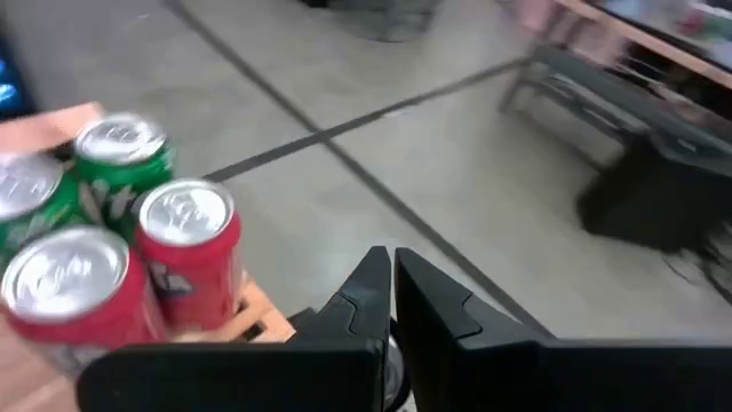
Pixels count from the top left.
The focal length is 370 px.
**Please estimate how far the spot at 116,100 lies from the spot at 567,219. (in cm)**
255.8 centimeters

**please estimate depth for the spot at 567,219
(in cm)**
209.3 centimeters

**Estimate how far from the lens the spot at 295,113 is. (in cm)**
221.3 centimeters

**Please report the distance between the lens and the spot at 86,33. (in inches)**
90.6 inches

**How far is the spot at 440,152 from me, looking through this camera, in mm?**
2266 millimeters

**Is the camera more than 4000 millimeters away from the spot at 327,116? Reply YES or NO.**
NO

